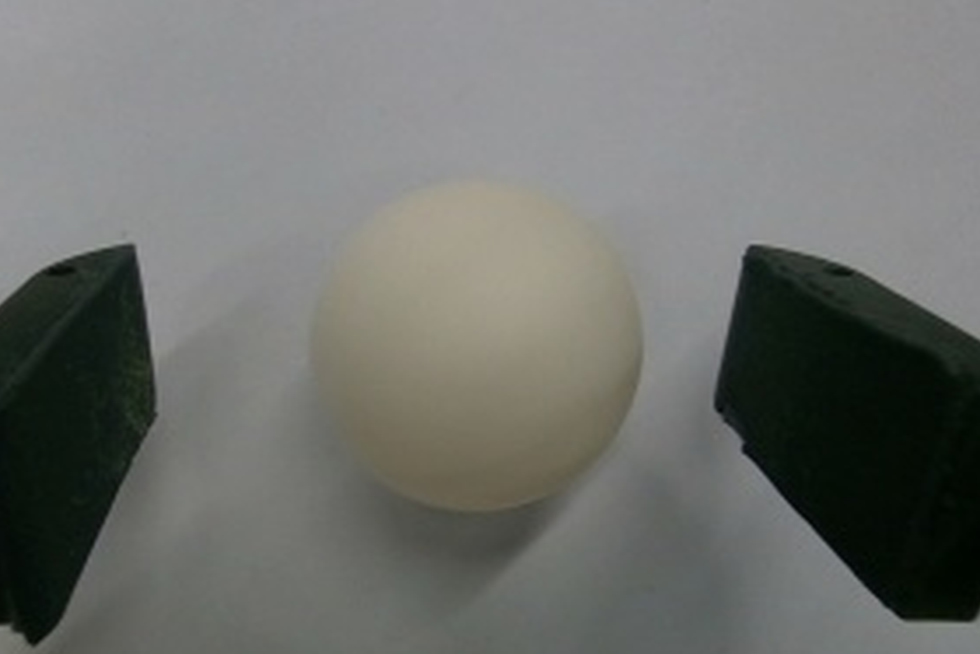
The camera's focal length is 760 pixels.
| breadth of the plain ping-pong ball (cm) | 3.6 |
